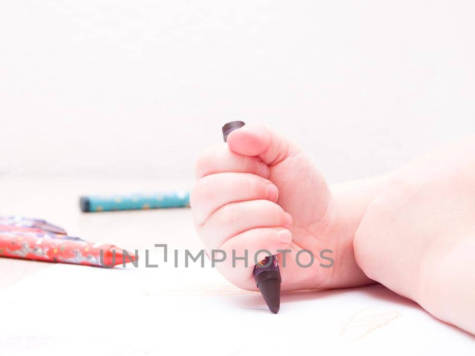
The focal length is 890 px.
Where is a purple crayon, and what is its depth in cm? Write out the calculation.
Position in the image: (270, 262)
Opposite edges: (231, 123), (276, 311)
Size in pixels = √((276 - 231)² + (311 - 123)²) = 193 px
Actual size ≈ 7.9 cm
Distance = focal length × actual size / size in pixels = 890 × 7.9 / 193 = 36.4 cm
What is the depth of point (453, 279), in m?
0.326
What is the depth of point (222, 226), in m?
0.362
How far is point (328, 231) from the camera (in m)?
0.391
